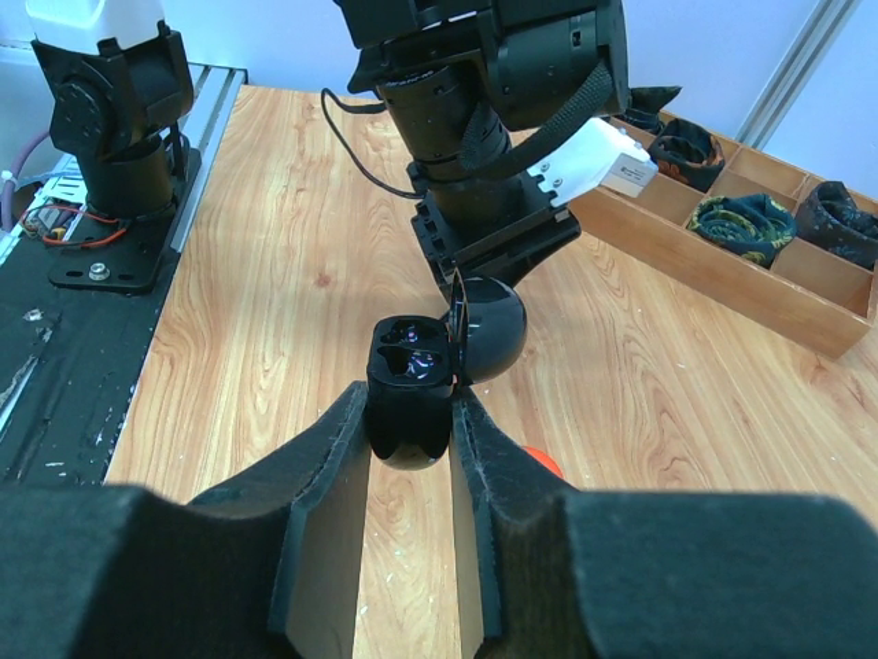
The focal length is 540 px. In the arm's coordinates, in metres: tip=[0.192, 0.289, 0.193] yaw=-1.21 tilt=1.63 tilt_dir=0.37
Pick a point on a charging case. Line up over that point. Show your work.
Charging case: pixel (412, 404)
Going straight down, the gripper lands at: (411, 396)
Error right in the picture ≈ -0.004 m
Error up in the picture ≈ -0.018 m
Picture right, in the arm's axes = (cos(yaw), sin(yaw)) = (cos(-1.21), sin(-1.21)) = (0.353, -0.936)
Picture up, in the arm's axes = (-sin(yaw), cos(yaw)) = (0.936, 0.353)
Move = error right × picture right + error up × picture up = -0.004 × (0.353, -0.936) + (-0.018) × (0.936, 0.353) = (-0.018, -0.003) m
Goal = tip + move = (0.192, 0.289) + (-0.018, -0.003) = (0.174, 0.286) m
Length of the move = √((-0.018)² + (-0.003)²) = 0.018 m
Lined up already (within 0.02 m)? 0.018 < 0.02, so yes
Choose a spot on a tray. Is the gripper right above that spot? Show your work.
Tray: pixel (741, 261)
Going straight down, the gripper lands at: (411, 396)
Error right in the picture ≈ 0.314 m
Error up in the picture ≈ 0.282 m
Picture right, in the arm's axes = (cos(yaw), sin(yaw)) = (cos(-1.21), sin(-1.21)) = (0.353, -0.936)
Picture up, in the arm's axes = (-sin(yaw), cos(yaw)) = (0.936, 0.353)
Move = error right × picture right + error up × picture up = 0.314 × (0.353, -0.936) + 0.282 × (0.936, 0.353) = (0.375, -0.194) m
Goal = tip + move = (0.192, 0.289) + (0.375, -0.194) = (0.567, 0.095) m
Length of the move = √(0.375² + (-0.194)²) = 0.422 m
Lined up (within 0.02 m)? 0.422 ≥ 0.02, so no
